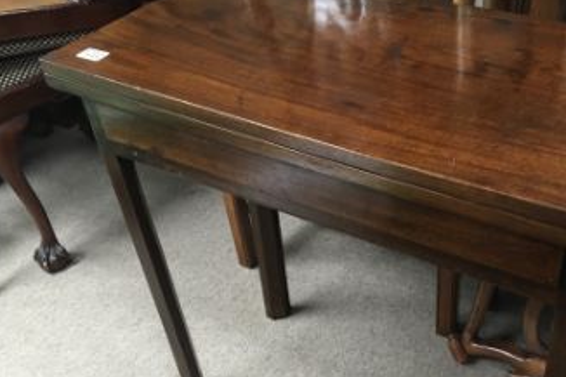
How far back from the lens is the table apron (m)? Just the number. 1.39
What depth would a depth sensor at the camera report for the table top (m)? Just the number. 1.41
How far off is pixel <471, 350> from whoever took this picture (m)? Just the number. 2.10
Quick one: depth of pixel <455, 160> (m)? Just the number. 1.28
What's the depth to pixel <419, 82> (m)? Just the number. 1.44
camera to pixel <282, 136> distance pls
(in m) Just the number. 1.36
